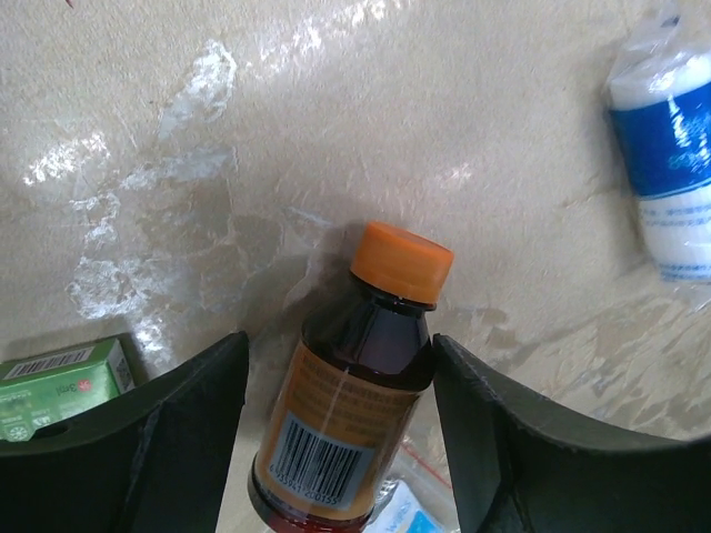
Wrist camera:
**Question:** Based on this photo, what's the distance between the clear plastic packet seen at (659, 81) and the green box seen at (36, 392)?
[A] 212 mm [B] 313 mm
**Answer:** [A] 212 mm

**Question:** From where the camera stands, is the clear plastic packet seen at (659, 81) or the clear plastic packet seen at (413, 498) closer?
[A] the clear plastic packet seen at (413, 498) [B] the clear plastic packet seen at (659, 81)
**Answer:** [B] the clear plastic packet seen at (659, 81)

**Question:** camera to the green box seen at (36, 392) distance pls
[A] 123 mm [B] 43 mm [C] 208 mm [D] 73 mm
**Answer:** [A] 123 mm

